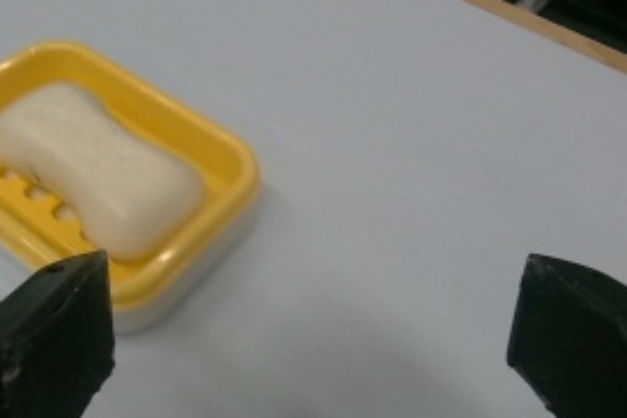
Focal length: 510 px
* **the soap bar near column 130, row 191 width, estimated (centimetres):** 4
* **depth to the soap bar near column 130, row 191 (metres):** 0.19
